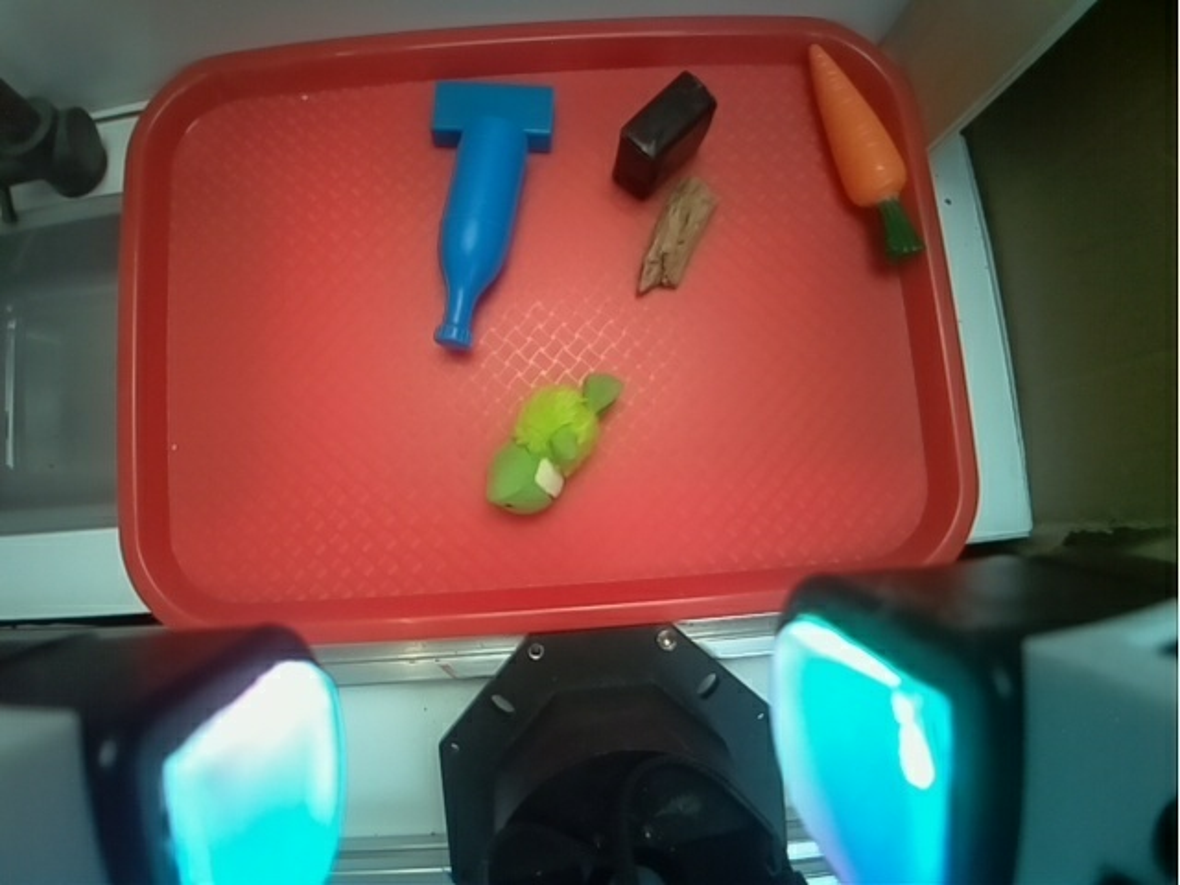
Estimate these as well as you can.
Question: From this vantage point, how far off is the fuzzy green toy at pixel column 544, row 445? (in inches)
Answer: 10.3 in

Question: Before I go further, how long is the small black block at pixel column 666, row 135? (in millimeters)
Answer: 58 mm

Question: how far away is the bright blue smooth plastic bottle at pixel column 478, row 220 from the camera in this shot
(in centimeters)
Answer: 27.9 cm

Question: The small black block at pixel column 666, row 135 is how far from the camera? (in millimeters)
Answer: 265 mm

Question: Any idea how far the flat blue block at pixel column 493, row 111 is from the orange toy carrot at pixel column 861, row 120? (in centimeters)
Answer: 18.3 cm

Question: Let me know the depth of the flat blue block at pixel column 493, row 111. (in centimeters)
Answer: 29.4 cm

